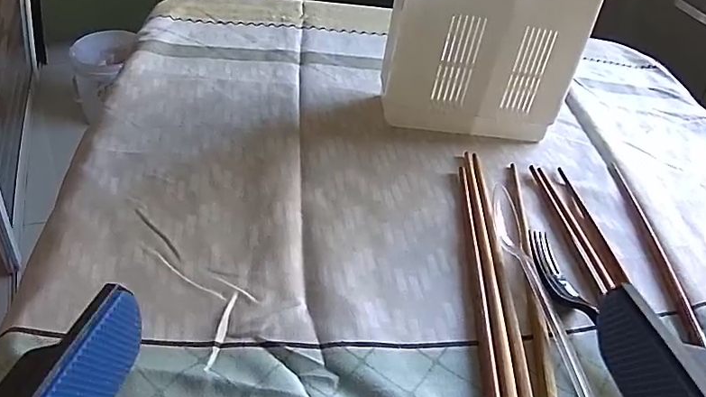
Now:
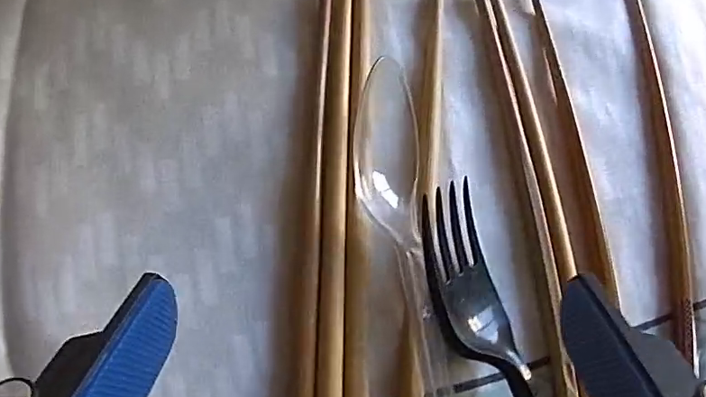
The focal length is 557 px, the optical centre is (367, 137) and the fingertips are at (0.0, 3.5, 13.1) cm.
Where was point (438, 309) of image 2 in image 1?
[545, 286]
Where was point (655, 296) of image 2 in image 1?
[663, 301]
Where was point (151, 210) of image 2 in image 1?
[393, 249]
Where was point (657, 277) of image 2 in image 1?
[661, 292]
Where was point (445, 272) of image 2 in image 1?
[545, 271]
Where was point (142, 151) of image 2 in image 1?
[384, 226]
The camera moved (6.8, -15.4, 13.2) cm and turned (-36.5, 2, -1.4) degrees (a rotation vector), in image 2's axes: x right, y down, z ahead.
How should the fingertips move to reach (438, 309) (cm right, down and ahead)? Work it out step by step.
Same point in image 1: (545, 286)
Lens distortion: noticeable, but triangulation still works here
With the camera's turn undone = (545, 286) rotated by (36.5, -2, 1.4) degrees = (530, -78)
Shift in y = -78 - 309 = -387 px
Pixels from centre = -78 - 137 = -215 px
Depth = (focal length · move down - pixels from centre · move ahead) / shift = (557 · (-15.4) - (-215) · 13.2) / (-387) = (-8577.8 - (-2838)) / (-387) = -5739.8 / (-387) = 14.8 cm
Right of the camera ≈ 1.9 cm
Down from the camera ≈ 4.8 cm
Offset = (right, down, depth) - fingertips = (1.9, 4.8, 14.8) - (0.0, 3.5, 13.1) = (1.9, 1.3, 1.7) cm
Between the fingers? maybe
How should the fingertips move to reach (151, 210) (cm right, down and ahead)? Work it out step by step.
Same point in image 1: (393, 249)
Lens distortion: small
With the camera's turn undone = (393, 249) rotated by (36.5, -2, 1.4) degrees = (376, -124)
Shift in y = -124 - 210 = -334 px
Pixels from centre = -124 - 137 = -261 px
Depth = (focal length · move down - pixels from centre · move ahead) / shift = (557 · (-15.4) - (-261) · 13.2) / (-334) = (-8577.8 - (-3445.2)) / (-334) = -5132.6 / (-334) = 15.4 cm
Right of the camera ≈ -6.3 cm
Down from the camera ≈ 2.1 cm
Offset = (right, down, depth) - fingertips = (-6.3, 2.1, 15.4) - (0.0, 3.5, 13.1) = (-6.3, -1.4, 2.3) cm
Between the fingers? no
